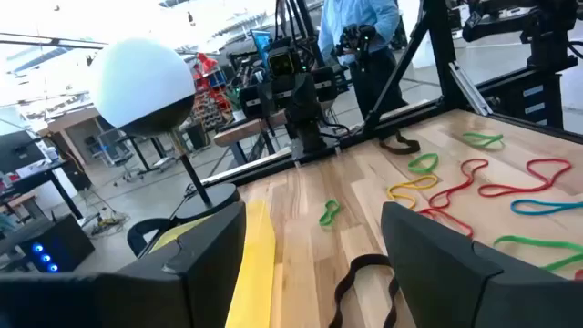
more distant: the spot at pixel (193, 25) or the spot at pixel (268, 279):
The spot at pixel (193, 25)
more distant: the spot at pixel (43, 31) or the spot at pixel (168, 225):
The spot at pixel (43, 31)
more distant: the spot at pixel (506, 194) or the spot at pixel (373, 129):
The spot at pixel (373, 129)
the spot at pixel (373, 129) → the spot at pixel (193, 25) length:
430 centimeters
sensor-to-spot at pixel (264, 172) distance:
77 centimeters
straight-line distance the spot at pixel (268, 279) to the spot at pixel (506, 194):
31 centimeters
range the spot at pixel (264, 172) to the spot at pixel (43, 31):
477 centimeters
